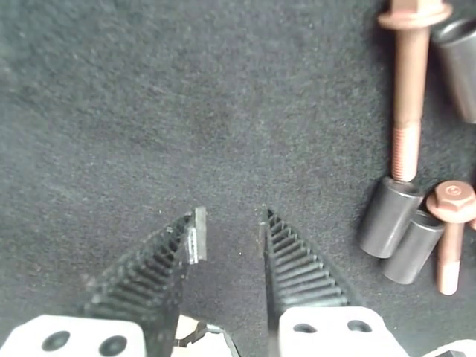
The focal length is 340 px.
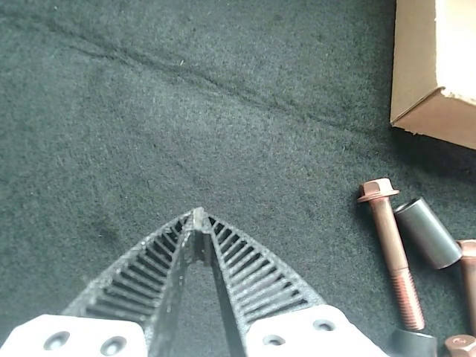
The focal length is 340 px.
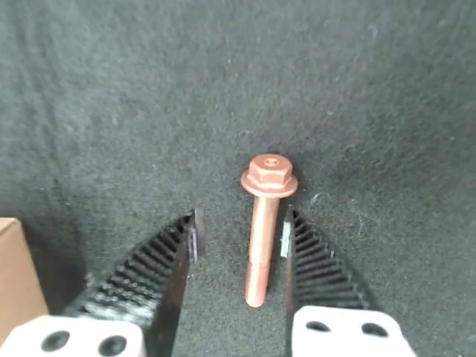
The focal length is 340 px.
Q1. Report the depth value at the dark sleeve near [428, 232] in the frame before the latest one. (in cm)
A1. Approx. 17.1 cm

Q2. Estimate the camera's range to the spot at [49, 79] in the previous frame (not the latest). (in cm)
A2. Approx. 16.8 cm

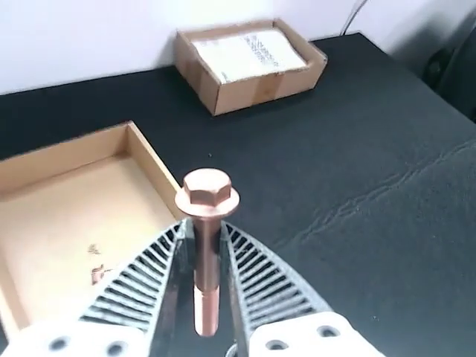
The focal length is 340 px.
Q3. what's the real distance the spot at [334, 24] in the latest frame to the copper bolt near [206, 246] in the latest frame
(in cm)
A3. Approx. 64.3 cm

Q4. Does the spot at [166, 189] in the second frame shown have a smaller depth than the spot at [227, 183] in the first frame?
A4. Nope

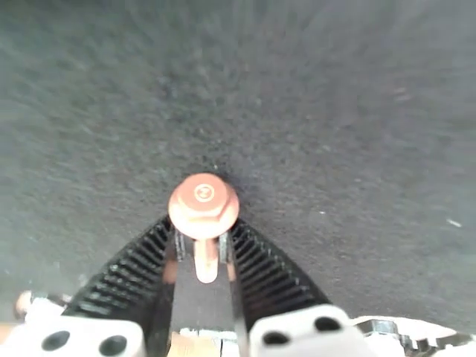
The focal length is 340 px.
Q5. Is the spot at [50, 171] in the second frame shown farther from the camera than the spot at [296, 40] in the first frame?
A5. Yep

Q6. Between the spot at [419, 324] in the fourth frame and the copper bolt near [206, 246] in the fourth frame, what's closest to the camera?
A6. The copper bolt near [206, 246] in the fourth frame

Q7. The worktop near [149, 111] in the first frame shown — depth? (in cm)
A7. Approx. 12.4 cm

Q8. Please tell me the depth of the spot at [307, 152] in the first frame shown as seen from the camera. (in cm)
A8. Approx. 13.3 cm

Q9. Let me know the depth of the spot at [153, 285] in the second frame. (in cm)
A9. Approx. 9.0 cm

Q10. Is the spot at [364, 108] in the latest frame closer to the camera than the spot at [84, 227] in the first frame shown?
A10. Yep

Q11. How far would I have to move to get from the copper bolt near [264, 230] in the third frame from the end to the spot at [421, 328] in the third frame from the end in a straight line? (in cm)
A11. Approx. 8.8 cm

